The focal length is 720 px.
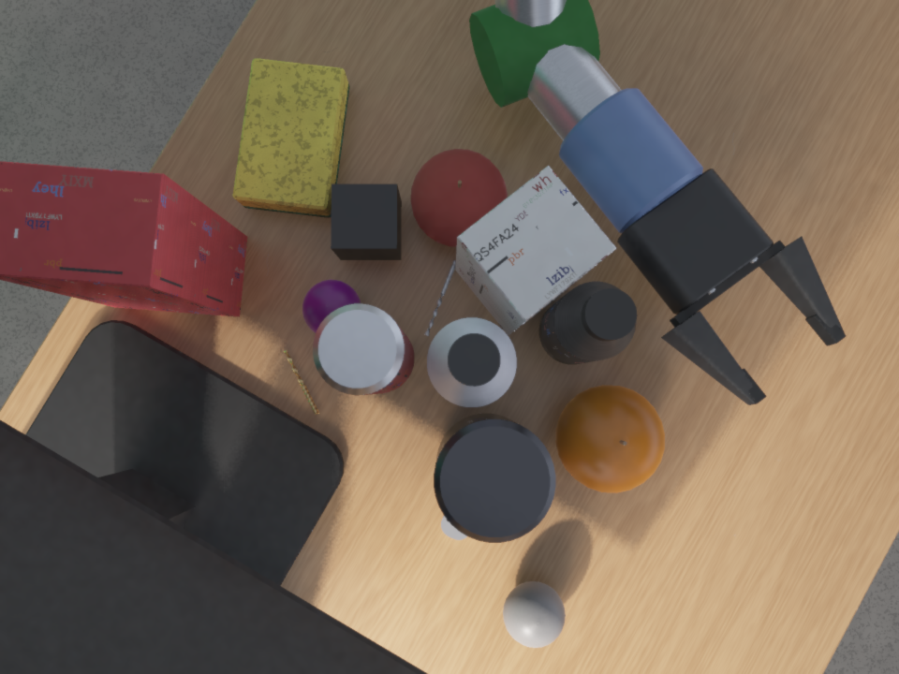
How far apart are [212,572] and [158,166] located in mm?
317

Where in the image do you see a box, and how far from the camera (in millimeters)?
[529, 250], 428 millimeters

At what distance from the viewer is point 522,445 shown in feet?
1.413

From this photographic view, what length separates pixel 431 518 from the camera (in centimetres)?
53.6

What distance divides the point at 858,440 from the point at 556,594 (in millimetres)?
257

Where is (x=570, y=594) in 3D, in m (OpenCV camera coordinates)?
(0.090, 0.191, 0.532)

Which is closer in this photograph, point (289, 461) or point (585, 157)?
point (585, 157)

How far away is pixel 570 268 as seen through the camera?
42.7 centimetres

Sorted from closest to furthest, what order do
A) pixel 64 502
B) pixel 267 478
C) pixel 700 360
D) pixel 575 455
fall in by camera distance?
1. pixel 64 502
2. pixel 700 360
3. pixel 575 455
4. pixel 267 478

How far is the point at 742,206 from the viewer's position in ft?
1.485

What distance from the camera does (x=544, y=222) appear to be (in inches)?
16.89

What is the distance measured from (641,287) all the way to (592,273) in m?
0.039

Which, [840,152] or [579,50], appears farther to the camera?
[840,152]

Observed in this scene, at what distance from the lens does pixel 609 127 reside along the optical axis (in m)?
0.445

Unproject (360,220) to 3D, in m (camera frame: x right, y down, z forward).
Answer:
(-0.063, -0.082, 0.505)

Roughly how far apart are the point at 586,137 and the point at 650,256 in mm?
85

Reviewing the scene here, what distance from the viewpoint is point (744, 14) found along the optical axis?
1.849 ft

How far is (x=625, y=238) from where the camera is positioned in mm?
459
